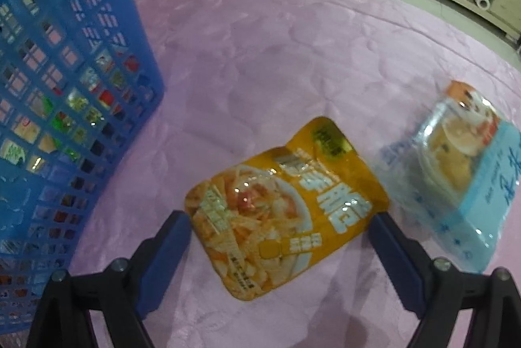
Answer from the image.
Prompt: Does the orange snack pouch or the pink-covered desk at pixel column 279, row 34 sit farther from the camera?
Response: the pink-covered desk

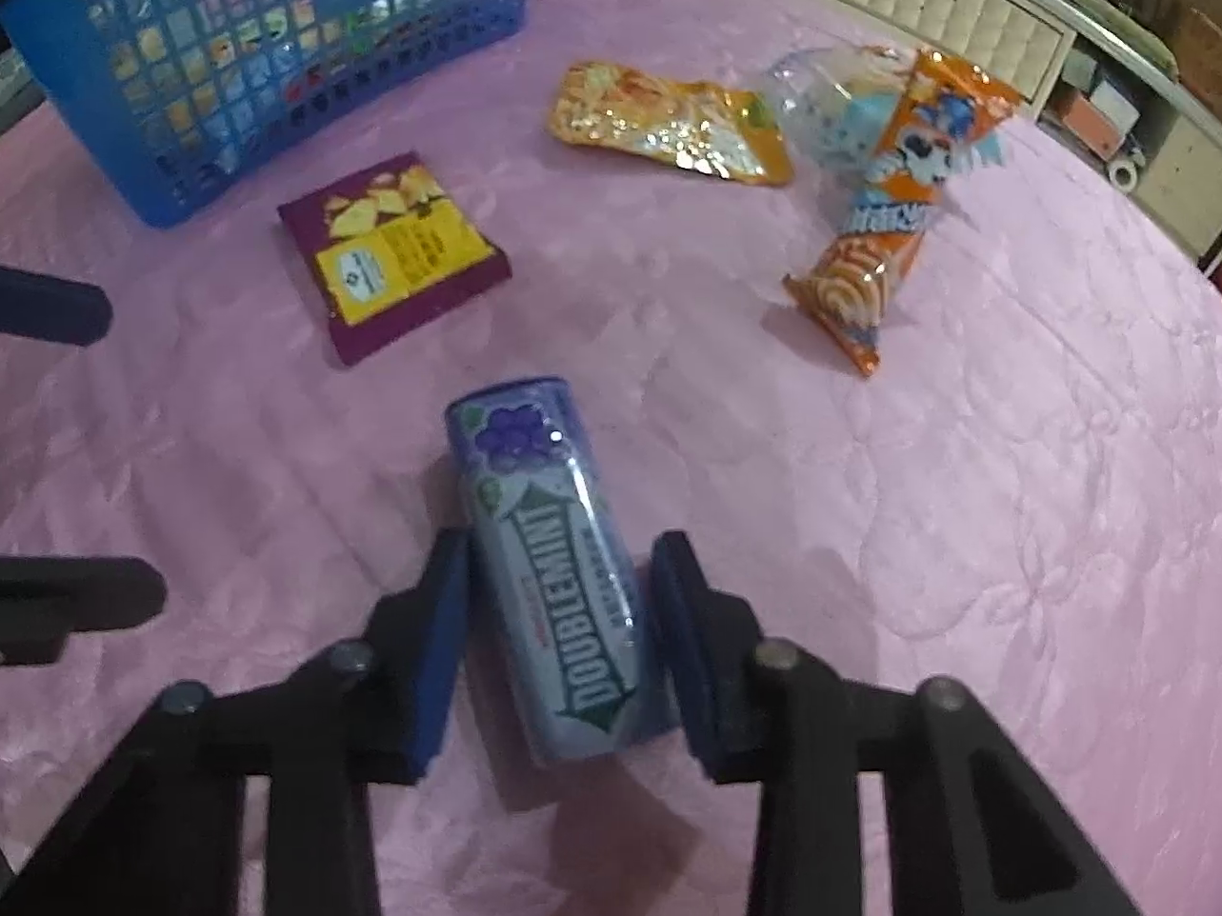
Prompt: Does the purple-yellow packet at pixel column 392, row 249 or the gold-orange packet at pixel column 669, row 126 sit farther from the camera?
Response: the gold-orange packet

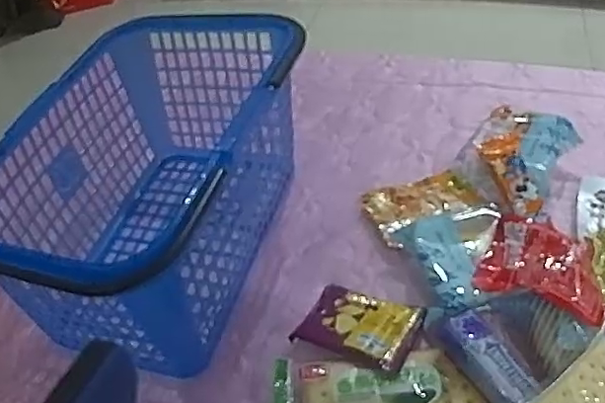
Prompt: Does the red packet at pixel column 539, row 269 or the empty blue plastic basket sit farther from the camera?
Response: the empty blue plastic basket

